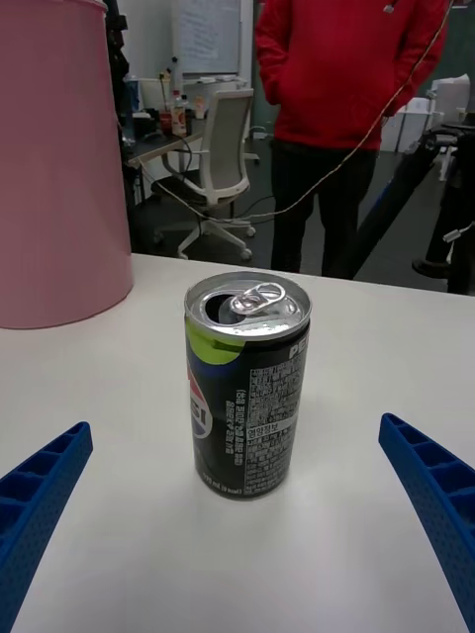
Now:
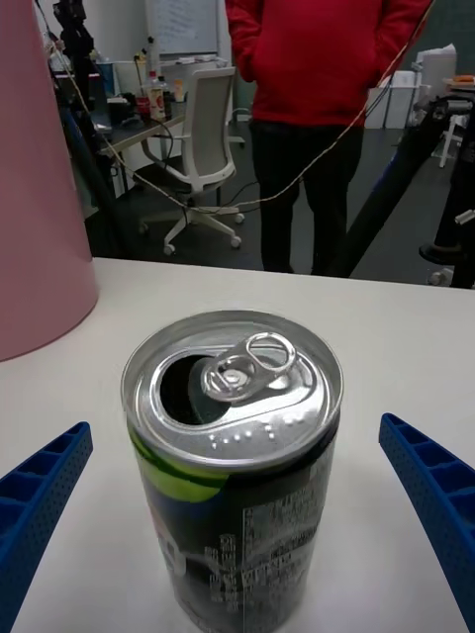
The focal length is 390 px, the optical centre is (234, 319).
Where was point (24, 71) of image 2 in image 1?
[101, 106]
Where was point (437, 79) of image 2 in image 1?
[450, 107]
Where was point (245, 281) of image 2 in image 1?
hidden
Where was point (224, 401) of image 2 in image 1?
[241, 313]
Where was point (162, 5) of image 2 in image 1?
[188, 28]
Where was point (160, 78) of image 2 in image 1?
[183, 97]
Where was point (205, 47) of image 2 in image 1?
[226, 68]
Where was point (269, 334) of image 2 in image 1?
[270, 283]
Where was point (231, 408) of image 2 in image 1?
[245, 318]
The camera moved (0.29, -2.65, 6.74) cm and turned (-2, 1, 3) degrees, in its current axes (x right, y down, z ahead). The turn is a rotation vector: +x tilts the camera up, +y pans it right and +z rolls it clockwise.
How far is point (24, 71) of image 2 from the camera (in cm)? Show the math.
In image 1: (101, 106)
Lens distortion: too large to triangulate
Depth ≈ 20.6 cm
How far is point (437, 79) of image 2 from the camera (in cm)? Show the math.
In image 1: (450, 107)
Lens distortion: too large to triangulate
Depth ≈ 507.3 cm
